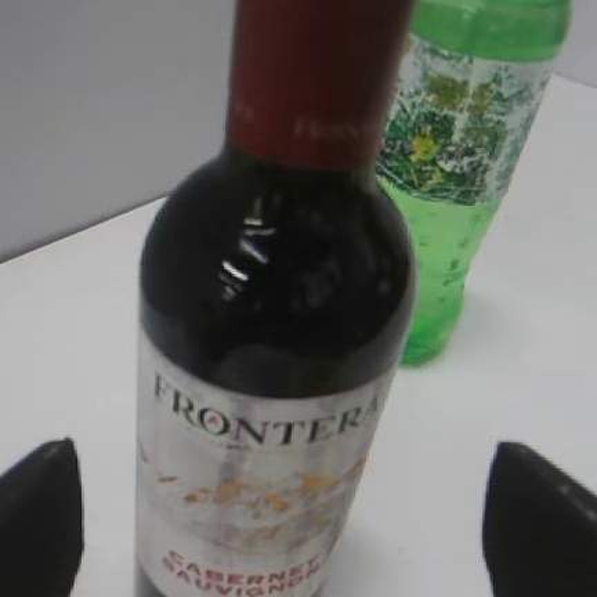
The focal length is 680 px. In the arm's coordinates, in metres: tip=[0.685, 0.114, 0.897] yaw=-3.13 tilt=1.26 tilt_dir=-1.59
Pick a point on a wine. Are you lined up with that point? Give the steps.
Wine: at (263, 290)
Spot straight below the gripper: below the picture
Offset right in the picture ≈ -0.007 m
Offset up in the picture ≈ 0.020 m
Picture right, in the arm's axes = (cos(yaw), sin(yaw)) = (cos(-3.13), sin(-3.13)) = (-1.000, -0.012)
Picture up, in the arm's axes = (-sin(yaw), cos(yaw)) = (0.012, -1.000)
Move = offset right × picture right + offset up × picture up = -0.007 × (-1.000, -0.012) + 0.020 × (0.012, -1.000) = (0.007, -0.020) m
New position = tip + move = (0.685, 0.114) + (0.007, -0.020) = (0.692, 0.094) m
Length of the move = √(0.007² + (-0.020)²) = 0.021 m
Lined up (within 0.02 m)? 0.021 ≥ 0.02, so no
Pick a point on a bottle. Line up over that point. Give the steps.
Bottle: at (272, 386)
Spot straight below the gripper: below the picture
Offset right in the picture ≈ -0.003 m
Offset up in the picture ≈ 0.014 m
Picture right, in the arm's axes = (cos(yaw), sin(yaw)) = (cos(-3.13), sin(-3.13)) = (-1.000, -0.012)
Picture up, in the arm's axes = (-sin(yaw), cos(yaw)) = (0.012, -1.000)
Move = offset right × picture right + offset up × picture up = -0.003 × (-1.000, -0.012) + 0.014 × (0.012, -1.000) = (0.003, -0.014) m
New position = tip + move = (0.685, 0.114) + (0.003, -0.014) = (0.688, 0.100) m
Length of the move = √(0.003² + (-0.014)²) = 0.014 m
Lined up before the move (within 0.02 m)? 0.014 < 0.02, so yes
